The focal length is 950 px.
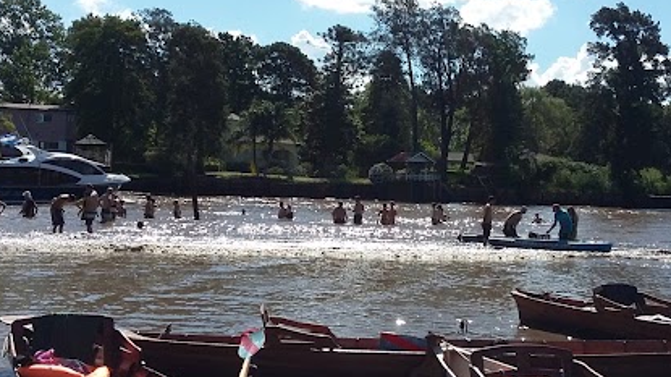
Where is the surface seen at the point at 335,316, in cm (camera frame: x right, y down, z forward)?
(0, 298, 2225)

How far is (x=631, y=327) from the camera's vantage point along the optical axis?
62.6ft

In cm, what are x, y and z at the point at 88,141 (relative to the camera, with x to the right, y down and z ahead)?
(-2001, -380, 7676)

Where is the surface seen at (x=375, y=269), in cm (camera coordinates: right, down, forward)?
(134, 267, 3146)

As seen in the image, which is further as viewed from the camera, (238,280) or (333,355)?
(238,280)

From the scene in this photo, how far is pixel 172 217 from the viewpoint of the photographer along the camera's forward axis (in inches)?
2056

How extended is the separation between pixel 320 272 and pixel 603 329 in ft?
39.9

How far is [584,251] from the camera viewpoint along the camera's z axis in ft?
120

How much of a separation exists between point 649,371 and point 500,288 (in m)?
12.2

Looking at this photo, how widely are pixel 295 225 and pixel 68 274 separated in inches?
877

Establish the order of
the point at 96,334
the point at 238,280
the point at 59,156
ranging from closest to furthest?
1. the point at 96,334
2. the point at 238,280
3. the point at 59,156

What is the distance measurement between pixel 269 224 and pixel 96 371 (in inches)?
1435

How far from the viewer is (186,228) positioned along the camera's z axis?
4533 cm

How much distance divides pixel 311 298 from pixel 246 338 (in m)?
11.2

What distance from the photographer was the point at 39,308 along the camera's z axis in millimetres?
22379

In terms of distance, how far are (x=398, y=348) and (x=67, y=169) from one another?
4811 cm

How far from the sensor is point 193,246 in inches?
1430

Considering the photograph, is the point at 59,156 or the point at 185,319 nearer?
the point at 185,319

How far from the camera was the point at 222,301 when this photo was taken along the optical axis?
78.7 ft

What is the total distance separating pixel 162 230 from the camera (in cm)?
4378

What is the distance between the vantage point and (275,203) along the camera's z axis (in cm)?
7092

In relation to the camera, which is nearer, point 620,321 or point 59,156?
point 620,321

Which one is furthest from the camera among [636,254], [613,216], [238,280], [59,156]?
[613,216]
